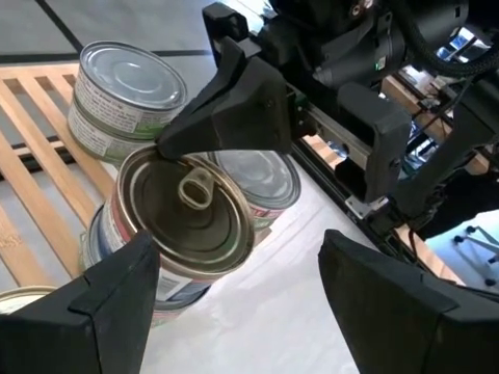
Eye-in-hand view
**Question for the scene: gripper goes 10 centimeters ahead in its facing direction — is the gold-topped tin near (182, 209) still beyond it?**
No.

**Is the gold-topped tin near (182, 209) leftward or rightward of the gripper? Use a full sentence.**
Measured against the claw, the gold-topped tin near (182, 209) lies left.

